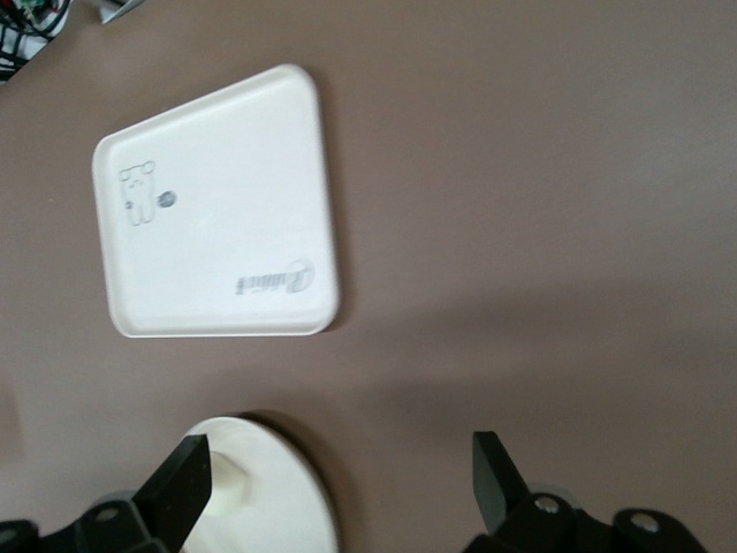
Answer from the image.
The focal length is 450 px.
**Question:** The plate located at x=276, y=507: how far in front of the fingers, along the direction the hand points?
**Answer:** 226 mm.

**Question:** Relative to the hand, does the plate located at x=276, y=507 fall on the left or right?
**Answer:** Left.

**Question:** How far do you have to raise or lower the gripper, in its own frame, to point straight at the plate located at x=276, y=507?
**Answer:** Down: 179 mm.

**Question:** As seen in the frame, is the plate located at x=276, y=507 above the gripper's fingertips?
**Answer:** No.

